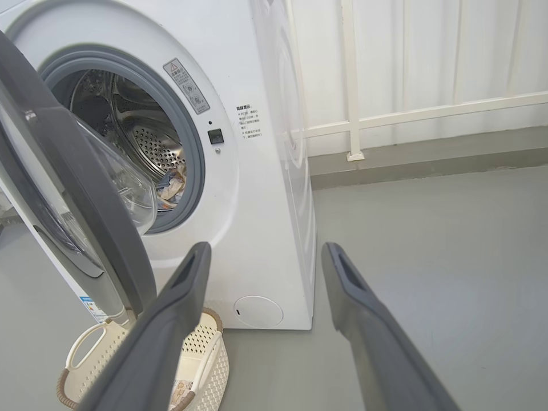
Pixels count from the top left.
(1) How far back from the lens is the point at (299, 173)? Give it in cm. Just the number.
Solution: 58.4
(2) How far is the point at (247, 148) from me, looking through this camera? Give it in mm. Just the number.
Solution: 403
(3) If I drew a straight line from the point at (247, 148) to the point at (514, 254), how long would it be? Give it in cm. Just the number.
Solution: 71.4
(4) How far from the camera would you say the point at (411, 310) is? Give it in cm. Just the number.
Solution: 61.2
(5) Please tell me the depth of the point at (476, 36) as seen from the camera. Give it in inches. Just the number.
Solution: 38.3
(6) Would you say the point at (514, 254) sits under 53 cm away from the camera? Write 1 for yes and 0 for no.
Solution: 0
